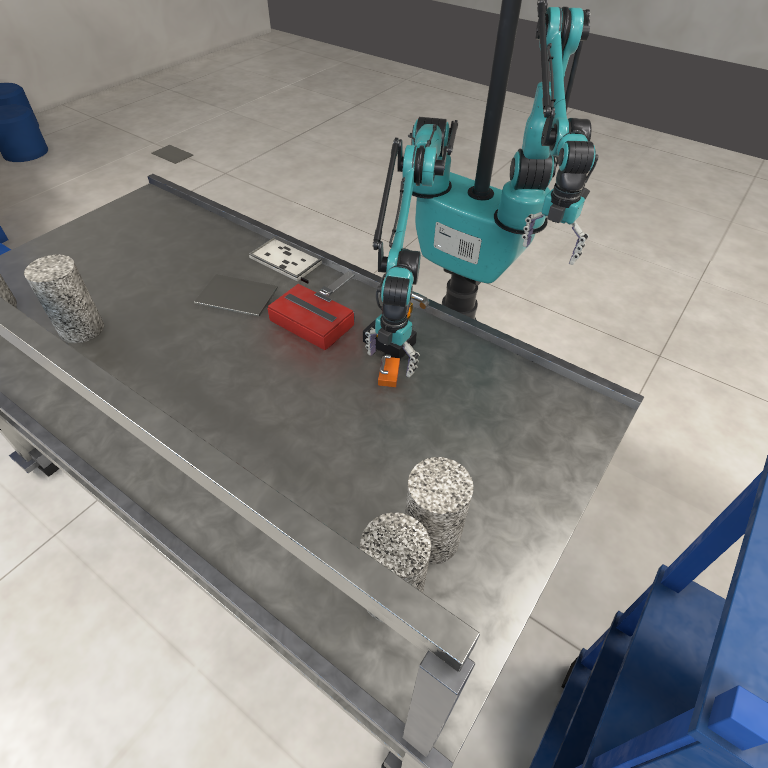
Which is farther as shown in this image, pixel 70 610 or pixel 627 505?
pixel 627 505

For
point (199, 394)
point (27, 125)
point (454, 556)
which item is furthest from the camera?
point (27, 125)

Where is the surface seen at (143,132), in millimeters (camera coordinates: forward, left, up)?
(4455, 1973, 2064)

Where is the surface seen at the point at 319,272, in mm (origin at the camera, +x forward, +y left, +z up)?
(1825, 217, 375)

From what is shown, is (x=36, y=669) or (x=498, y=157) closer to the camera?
(x=36, y=669)

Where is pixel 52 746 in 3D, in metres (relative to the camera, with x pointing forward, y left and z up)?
(1.642, 1.003, -1.096)

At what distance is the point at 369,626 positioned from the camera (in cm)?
106.6

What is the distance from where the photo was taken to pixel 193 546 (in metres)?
1.170

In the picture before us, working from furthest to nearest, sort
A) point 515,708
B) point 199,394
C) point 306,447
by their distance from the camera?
point 515,708 → point 199,394 → point 306,447

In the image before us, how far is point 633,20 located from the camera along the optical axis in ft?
20.098

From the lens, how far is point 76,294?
1.488 m

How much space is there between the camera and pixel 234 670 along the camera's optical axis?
5.873 feet

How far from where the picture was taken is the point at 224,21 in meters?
5.717

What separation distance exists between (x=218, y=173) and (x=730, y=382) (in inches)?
141.03

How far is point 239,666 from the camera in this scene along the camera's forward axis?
179.8cm

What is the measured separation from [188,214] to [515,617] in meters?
1.778

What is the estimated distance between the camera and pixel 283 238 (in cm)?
190.2

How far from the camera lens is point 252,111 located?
15.653ft

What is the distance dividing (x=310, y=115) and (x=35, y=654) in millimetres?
4399

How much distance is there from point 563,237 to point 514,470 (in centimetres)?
264.6

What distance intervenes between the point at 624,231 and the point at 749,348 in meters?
1.149

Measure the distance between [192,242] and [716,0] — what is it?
6522mm

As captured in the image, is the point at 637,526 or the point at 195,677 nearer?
the point at 195,677
